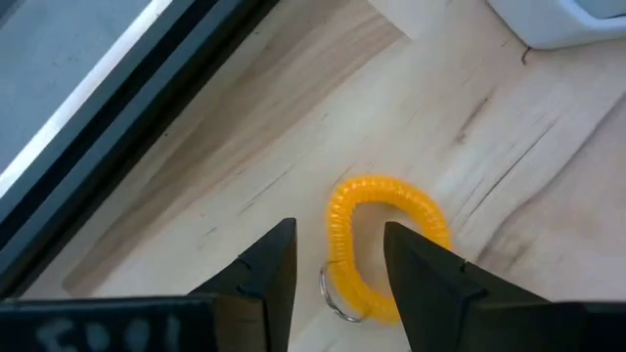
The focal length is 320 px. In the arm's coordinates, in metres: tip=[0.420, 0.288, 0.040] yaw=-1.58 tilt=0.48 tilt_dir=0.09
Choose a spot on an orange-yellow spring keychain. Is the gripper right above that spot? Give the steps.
Orange-yellow spring keychain: at (364, 190)
Spot straight below the gripper: (344, 233)
Offset right in the image ≈ 0.007 m
Offset up in the image ≈ 0.016 m
Image right, in the arm's axes = (cos(yaw), sin(yaw)) = (cos(-1.58), sin(-1.58)) = (-0.009, -1.000)
Image up, in the arm's axes = (-sin(yaw), cos(yaw)) = (1.000, -0.009)
Move = offset right · image right + offset up · image up = 0.007 · (-0.009, -1.000) + 0.016 · (1.000, -0.009) = (0.016, -0.007) m
Goal = tip + move = (0.420, 0.288) + (0.016, -0.007) = (0.436, 0.281) m
Length of the move = √(0.016² + (-0.007)²) = 0.017 m
Lined up (within 0.02 m)? 0.017 < 0.02, so yes
